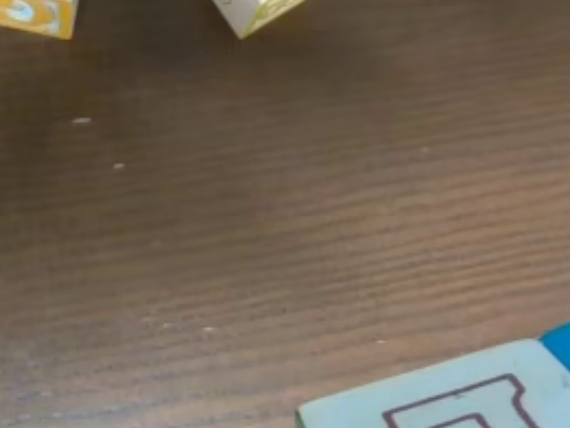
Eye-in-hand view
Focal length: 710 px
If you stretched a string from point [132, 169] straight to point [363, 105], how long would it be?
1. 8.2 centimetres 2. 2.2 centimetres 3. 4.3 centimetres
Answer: 1
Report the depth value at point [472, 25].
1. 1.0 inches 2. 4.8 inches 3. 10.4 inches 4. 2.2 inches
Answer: 3
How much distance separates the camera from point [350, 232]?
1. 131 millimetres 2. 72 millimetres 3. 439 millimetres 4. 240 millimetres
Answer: 4
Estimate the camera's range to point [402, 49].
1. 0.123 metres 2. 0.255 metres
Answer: 2
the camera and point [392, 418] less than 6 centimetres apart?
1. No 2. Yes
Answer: 1
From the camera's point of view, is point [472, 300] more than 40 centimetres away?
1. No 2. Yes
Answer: 1
